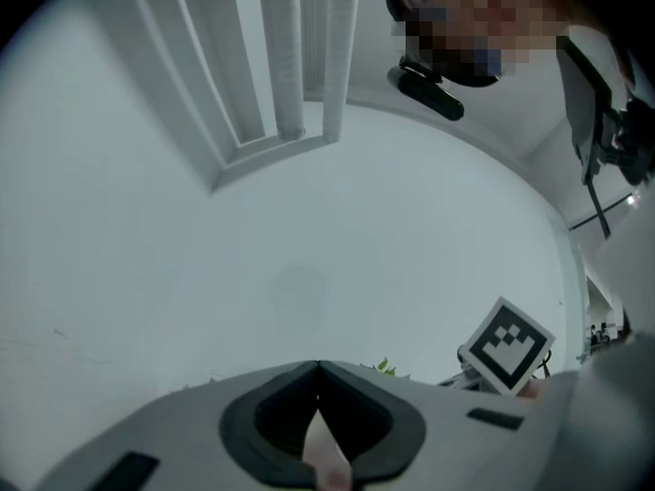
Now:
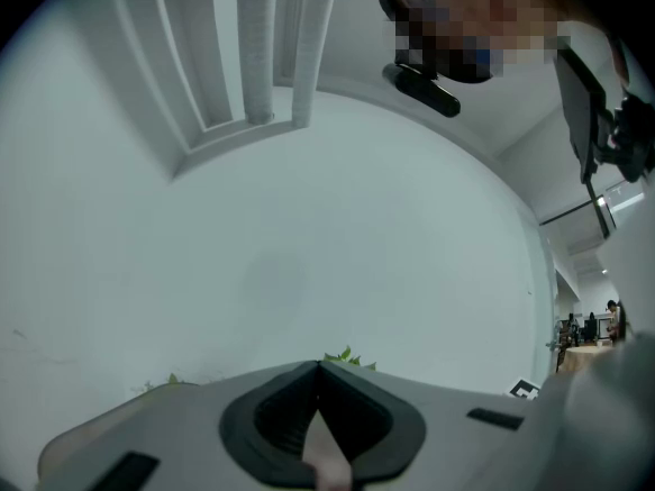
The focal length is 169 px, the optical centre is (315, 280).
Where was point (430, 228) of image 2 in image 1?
[463, 239]
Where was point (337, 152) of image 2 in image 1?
[368, 165]
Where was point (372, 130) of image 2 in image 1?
[400, 142]
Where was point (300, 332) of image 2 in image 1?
[336, 342]
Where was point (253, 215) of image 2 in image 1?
[291, 228]
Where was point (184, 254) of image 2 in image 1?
[225, 265]
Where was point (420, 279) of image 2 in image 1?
[454, 291]
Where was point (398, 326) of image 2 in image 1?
[432, 338]
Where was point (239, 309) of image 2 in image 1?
[278, 319]
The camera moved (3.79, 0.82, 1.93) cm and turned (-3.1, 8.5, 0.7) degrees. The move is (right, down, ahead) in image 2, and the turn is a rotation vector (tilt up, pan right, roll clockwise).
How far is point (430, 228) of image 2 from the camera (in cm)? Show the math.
Same point in image 1: (463, 239)
Lens distortion: too large to triangulate
Estimated depth ≈ 66.0 cm
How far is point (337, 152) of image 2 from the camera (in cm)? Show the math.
Same point in image 1: (368, 165)
Lens distortion: too large to triangulate
Estimated depth ≈ 65.0 cm
